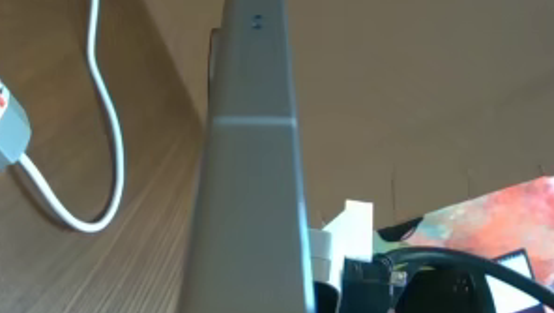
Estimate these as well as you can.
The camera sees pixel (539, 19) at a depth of 0.80 meters.
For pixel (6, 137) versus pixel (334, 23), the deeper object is pixel (334, 23).
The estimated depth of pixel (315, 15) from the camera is 0.83 meters.
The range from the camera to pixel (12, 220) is 0.46 meters.
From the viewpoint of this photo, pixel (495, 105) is 0.86 meters away.
